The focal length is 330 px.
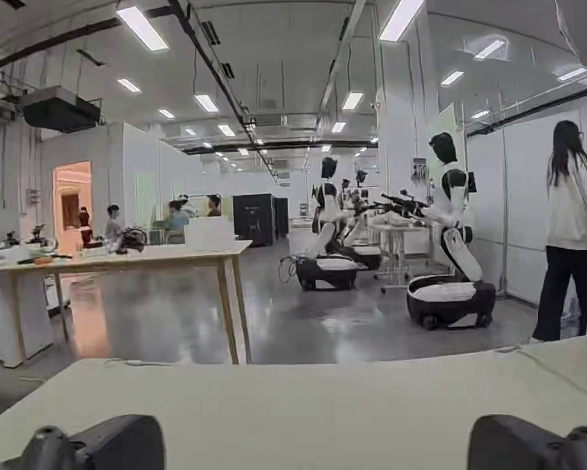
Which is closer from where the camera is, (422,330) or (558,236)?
(558,236)

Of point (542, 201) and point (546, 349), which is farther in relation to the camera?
point (542, 201)

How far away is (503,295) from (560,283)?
136.3 cm

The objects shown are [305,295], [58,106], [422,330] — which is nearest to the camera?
[422,330]

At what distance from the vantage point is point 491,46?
244.93 inches

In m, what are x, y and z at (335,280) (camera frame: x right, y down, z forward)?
(0.478, 0.511, 3.732)

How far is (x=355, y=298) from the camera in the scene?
3.433m

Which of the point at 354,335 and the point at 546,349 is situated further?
the point at 354,335

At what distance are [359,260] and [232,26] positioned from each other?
5.620m

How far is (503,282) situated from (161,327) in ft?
11.196

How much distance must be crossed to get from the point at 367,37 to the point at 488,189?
4855 mm

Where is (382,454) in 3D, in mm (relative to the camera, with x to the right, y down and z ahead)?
(172, 432, 549)

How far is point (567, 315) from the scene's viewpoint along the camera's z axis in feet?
6.885

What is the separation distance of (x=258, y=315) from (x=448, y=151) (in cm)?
221.8

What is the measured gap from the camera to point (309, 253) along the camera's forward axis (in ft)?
12.692

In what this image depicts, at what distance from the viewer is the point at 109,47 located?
20.382 feet

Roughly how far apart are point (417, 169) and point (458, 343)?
4.169m

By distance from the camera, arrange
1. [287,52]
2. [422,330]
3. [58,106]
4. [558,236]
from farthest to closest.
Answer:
[287,52] > [58,106] > [422,330] > [558,236]

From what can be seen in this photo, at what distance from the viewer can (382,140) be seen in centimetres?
580.7

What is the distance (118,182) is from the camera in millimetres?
6261

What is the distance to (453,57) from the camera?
6.820m

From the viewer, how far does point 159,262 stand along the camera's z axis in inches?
65.82

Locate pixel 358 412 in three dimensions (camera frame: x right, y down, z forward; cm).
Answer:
(15.3, 42.2, 71.3)
